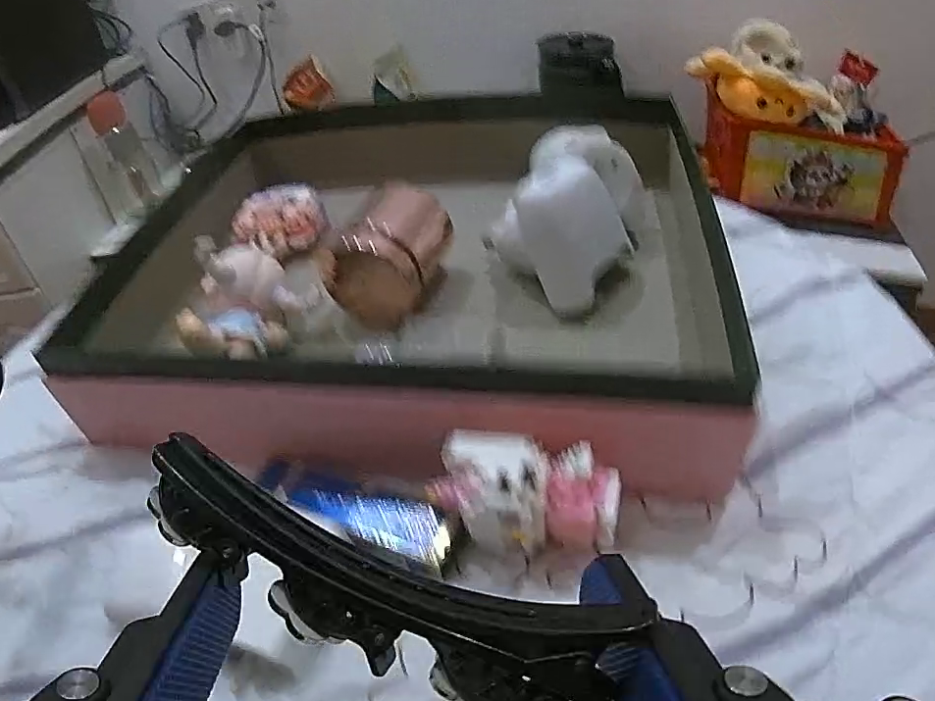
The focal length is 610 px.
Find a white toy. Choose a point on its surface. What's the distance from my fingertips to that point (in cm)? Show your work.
Where the fingertips would meet: pixel (411, 577), depth ≈ 12.9 cm
White toy: pixel (496, 471), depth ≈ 17.0 cm
Ahead = object depth - fingertip depth = 17.0 - 12.9 = 4.1 cm
Right of the fingertips ≈ 2.5 cm
Down from the fingertips ≈ -1.9 cm
Distance = √(ahead² + right² + down²) = √(4.1² + 2.5² + (-1.9)²) = 5.2 cm
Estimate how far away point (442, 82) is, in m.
1.019
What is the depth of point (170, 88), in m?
1.116
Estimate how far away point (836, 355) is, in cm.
21.6
